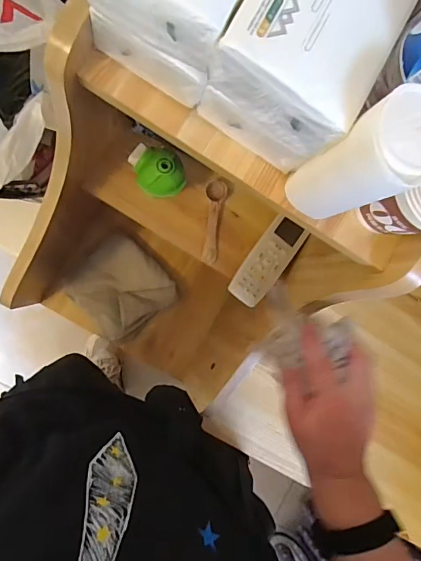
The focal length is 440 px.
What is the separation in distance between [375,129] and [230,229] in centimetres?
37.7

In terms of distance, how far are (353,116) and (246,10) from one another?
86 millimetres

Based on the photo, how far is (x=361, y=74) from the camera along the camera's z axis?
0.263m

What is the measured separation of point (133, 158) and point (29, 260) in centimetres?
18.1

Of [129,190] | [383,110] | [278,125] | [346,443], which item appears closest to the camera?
[383,110]

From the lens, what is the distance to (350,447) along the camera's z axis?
432 millimetres

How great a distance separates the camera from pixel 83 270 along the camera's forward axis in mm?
802

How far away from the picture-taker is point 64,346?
1.344m

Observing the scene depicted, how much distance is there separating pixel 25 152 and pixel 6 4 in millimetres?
192

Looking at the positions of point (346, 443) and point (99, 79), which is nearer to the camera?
point (99, 79)

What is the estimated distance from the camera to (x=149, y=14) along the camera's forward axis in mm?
257

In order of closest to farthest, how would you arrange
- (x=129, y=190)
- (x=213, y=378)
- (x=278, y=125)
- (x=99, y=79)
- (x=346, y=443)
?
(x=278, y=125)
(x=99, y=79)
(x=346, y=443)
(x=129, y=190)
(x=213, y=378)

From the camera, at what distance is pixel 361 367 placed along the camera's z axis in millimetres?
433

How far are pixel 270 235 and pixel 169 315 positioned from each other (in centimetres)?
32.2

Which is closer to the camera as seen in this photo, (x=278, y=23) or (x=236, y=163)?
(x=278, y=23)

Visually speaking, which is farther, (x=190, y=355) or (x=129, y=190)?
(x=190, y=355)

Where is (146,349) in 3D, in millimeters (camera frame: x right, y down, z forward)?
(-122, 132, 842)

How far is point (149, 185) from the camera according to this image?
1.717 ft

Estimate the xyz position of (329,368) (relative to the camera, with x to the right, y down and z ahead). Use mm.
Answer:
(116, 86, 430)

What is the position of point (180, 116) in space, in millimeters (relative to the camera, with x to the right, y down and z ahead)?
(-24, -130, 351)

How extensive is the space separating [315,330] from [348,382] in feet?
0.199

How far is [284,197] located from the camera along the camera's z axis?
370mm

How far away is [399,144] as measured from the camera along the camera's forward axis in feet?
0.801
